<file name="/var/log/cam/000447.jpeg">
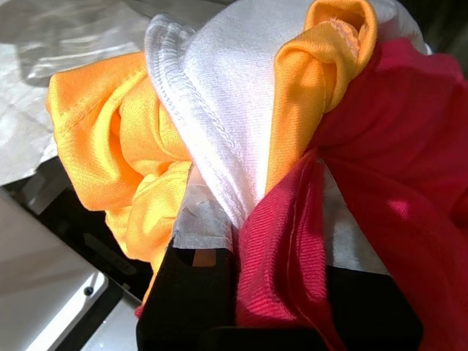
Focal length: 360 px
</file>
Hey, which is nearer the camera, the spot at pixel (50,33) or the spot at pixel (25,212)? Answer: The spot at pixel (25,212) is closer to the camera.
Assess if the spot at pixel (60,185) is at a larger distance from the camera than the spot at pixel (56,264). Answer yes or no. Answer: Yes
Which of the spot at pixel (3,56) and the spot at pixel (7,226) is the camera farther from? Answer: The spot at pixel (3,56).
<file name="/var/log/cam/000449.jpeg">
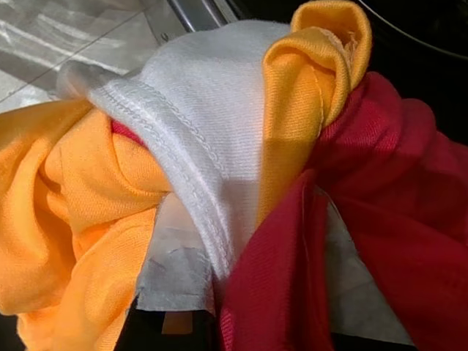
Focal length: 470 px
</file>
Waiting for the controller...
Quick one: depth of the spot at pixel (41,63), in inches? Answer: Close to 35.0in.
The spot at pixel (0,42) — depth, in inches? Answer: Looks like 35.6in.
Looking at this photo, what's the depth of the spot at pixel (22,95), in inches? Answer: About 34.3in.
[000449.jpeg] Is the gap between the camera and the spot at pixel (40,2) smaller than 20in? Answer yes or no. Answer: No
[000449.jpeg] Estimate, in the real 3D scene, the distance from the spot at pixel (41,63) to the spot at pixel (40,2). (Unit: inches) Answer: It's about 5.3in.
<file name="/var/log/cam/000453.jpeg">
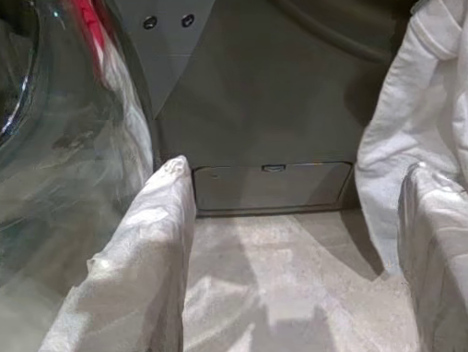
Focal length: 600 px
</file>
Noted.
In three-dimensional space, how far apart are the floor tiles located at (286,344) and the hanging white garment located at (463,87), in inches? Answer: Roughly 17.0in in a straight line.
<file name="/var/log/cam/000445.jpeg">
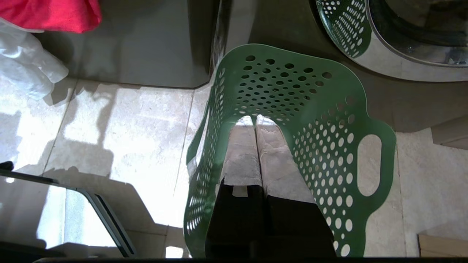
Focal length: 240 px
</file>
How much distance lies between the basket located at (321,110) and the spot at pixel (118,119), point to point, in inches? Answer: Roughly 21.4in in a straight line.
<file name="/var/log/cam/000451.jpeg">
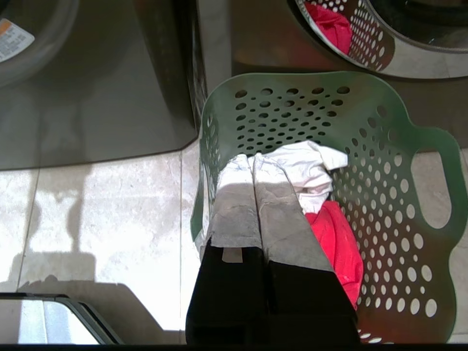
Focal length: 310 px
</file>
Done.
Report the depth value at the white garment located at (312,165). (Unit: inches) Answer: Roughly 25.7in.
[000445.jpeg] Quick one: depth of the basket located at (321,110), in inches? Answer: It's 20.6in away.
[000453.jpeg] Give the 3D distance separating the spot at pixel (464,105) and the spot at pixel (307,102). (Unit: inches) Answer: They're about 5.6in apart.
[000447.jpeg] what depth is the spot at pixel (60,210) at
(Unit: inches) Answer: Looks like 26.3in.
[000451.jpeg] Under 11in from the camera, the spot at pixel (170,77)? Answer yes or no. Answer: No
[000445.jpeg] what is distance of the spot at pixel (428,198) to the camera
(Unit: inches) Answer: Somewhere near 29.0in.
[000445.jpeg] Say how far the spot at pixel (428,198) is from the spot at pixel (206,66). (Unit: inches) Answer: I'd say 31.2in.
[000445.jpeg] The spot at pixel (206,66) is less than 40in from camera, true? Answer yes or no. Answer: Yes
